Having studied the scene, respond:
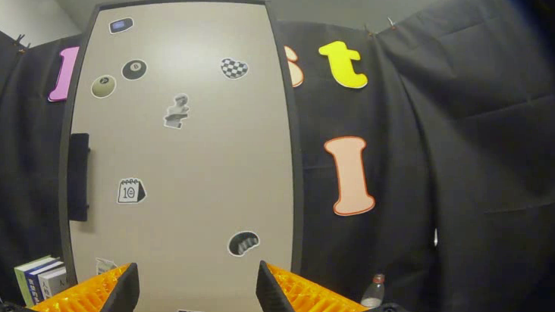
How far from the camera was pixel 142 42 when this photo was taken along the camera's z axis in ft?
1.173

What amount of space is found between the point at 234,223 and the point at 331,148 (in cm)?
69.8

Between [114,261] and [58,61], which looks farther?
[58,61]

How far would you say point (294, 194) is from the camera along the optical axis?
0.390 metres

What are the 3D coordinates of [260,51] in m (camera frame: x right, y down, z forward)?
(-0.019, -0.220, 0.421)

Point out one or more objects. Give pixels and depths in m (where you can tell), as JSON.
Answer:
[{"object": "small bottle", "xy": [374, 291]}, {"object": "tall beige shoe cabinet door", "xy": [187, 190], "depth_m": 0.339}, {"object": "black handle", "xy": [79, 176], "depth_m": 0.283}]

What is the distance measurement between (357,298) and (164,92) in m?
1.084

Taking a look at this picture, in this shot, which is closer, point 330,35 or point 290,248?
point 290,248

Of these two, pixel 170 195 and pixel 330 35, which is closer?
pixel 170 195

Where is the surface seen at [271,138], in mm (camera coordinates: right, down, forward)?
(-9, -31, 393)

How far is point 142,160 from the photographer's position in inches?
12.82

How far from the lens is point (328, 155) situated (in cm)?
98.3

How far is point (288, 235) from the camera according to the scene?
37.4 cm

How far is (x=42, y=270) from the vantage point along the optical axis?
1.092ft

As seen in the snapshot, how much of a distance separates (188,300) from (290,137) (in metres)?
0.342

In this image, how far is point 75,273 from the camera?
0.255m

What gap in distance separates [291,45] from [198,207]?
40.34 inches

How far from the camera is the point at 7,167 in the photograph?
1.887 feet
